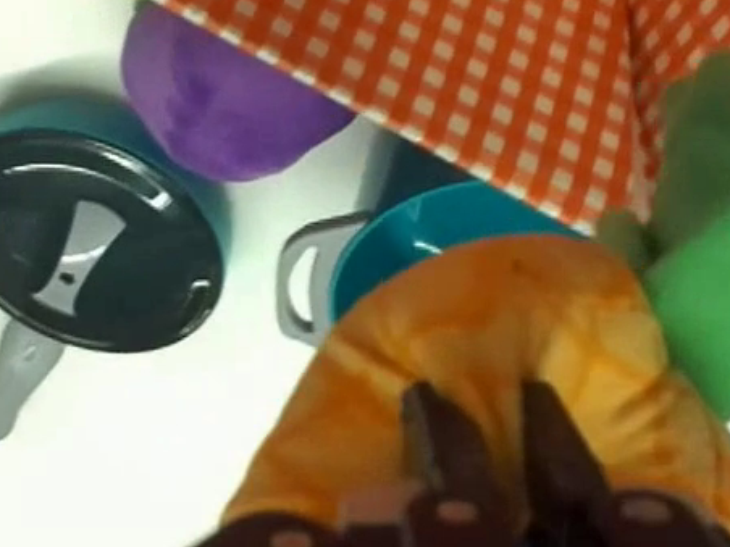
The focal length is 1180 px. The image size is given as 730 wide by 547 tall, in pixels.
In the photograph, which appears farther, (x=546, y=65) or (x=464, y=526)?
(x=546, y=65)

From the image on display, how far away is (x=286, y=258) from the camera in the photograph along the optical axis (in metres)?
0.370

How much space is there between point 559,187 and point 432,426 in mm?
177

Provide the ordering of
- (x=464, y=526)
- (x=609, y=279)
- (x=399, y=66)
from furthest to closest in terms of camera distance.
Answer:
(x=399, y=66) > (x=609, y=279) > (x=464, y=526)

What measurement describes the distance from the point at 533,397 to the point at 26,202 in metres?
0.318

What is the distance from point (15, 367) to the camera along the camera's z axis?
0.515m

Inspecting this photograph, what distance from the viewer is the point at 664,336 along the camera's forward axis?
0.170 metres

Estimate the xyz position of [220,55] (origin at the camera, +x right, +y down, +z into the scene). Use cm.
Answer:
(-4.4, -6.6, 35.8)

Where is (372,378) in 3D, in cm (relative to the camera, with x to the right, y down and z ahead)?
(0.1, 1.5, 16.7)

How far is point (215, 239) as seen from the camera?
437 mm

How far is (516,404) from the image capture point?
0.527 feet

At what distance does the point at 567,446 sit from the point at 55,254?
33.9 centimetres

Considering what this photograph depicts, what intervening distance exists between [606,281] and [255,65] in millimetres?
205

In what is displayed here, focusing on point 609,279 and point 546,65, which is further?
point 546,65

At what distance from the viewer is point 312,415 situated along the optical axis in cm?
16.6

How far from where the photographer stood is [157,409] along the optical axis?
551mm

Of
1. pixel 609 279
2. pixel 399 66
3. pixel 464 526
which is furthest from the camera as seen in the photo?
pixel 399 66

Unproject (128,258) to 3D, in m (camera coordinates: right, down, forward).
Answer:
(-0.091, -0.006, 0.449)

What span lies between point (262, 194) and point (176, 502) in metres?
0.212

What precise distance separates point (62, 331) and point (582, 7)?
24.6 cm

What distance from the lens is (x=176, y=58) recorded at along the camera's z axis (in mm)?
365

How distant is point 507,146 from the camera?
0.319m
